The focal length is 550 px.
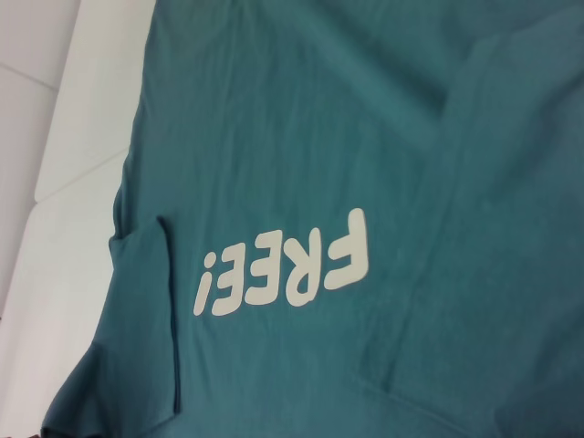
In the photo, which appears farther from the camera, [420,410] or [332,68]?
[332,68]

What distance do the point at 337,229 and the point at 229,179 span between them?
14.7 cm

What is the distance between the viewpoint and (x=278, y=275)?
379mm

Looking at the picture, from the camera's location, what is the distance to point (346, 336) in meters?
0.32

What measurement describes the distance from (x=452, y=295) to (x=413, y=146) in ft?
0.30

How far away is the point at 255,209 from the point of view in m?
0.42

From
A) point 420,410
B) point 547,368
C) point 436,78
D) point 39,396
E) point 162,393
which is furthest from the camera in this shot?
point 39,396

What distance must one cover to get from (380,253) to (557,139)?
0.367 feet

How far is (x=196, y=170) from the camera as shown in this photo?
511mm

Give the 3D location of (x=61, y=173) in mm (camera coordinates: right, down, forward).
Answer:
(-345, -70, 816)

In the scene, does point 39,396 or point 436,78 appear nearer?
point 436,78

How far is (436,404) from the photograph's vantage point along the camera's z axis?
0.26m

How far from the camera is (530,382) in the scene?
233mm

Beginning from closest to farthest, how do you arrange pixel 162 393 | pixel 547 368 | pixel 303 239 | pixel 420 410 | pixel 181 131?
pixel 547 368 < pixel 420 410 < pixel 303 239 < pixel 162 393 < pixel 181 131

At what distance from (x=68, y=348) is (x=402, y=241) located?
453 mm

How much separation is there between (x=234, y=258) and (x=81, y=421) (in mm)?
211

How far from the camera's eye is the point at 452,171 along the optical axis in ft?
0.95

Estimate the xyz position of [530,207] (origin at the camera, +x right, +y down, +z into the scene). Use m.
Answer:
(0.106, -0.006, 0.253)

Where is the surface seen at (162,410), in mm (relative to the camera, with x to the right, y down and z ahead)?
(-104, 146, 431)

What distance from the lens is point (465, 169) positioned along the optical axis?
0.925 ft

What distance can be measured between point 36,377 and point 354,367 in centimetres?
49.8

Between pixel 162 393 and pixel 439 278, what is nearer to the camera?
pixel 439 278

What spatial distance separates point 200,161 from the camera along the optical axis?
20.14 inches
